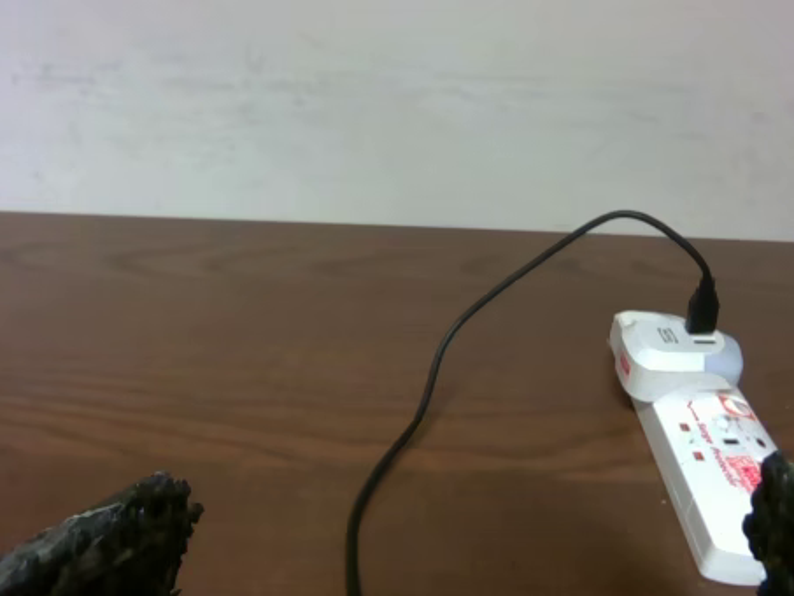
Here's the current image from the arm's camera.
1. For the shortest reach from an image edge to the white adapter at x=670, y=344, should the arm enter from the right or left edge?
Right
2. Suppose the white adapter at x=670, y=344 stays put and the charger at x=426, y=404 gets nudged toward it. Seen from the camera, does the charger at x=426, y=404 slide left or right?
Right
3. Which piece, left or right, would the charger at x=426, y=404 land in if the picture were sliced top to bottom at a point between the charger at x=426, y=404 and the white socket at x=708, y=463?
Left
